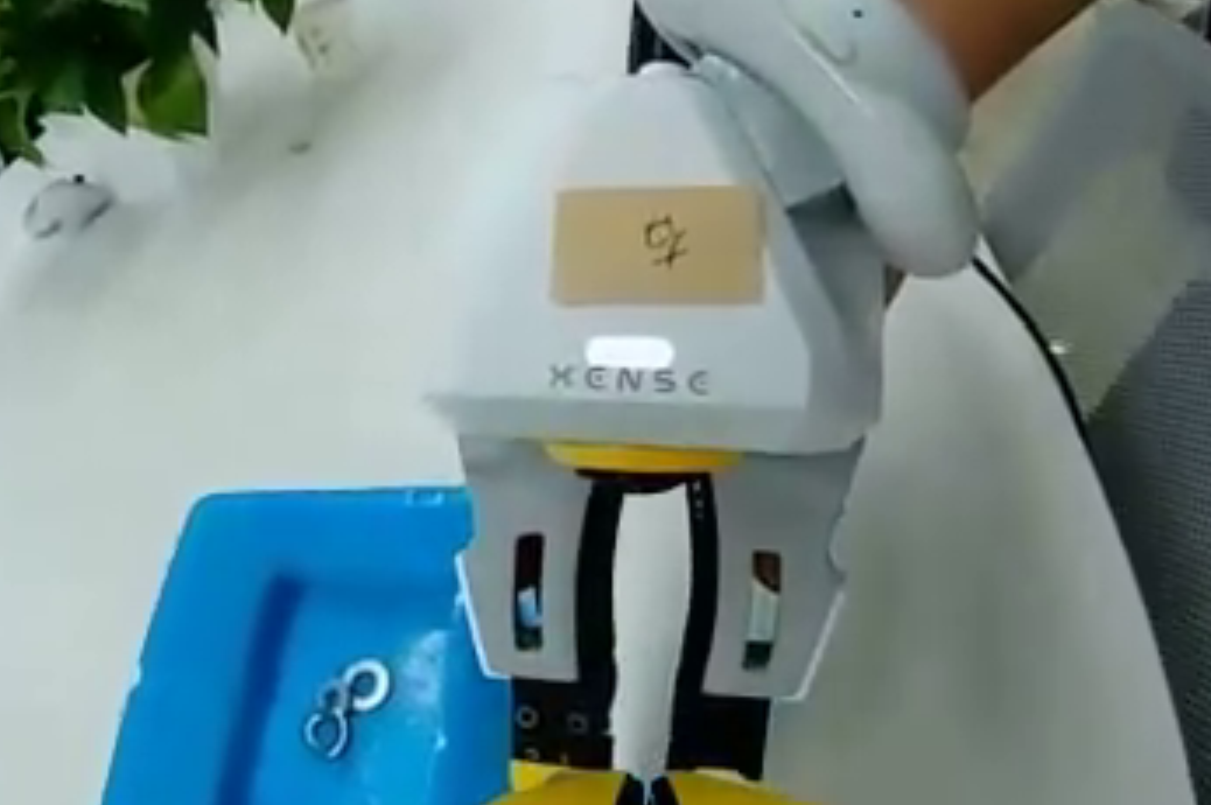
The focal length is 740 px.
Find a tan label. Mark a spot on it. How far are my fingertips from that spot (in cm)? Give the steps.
Where the fingertips would meet: at (663, 787), depth ≈ 11.6 cm
Tan label: at (638, 246), depth ≈ 8.7 cm
Forward = object depth - fingertip depth = 8.7 - 11.6 = -2.9 cm
Right of the fingertips ≈ -0.4 cm
Down from the fingertips ≈ -8.2 cm
Total distance = √(forward² + right² + down²) = √((-2.9)² + (-0.4)² + (-8.2)²) = 8.7 cm
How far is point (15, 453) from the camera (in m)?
0.346
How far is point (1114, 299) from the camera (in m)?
0.317
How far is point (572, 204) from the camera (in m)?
0.088
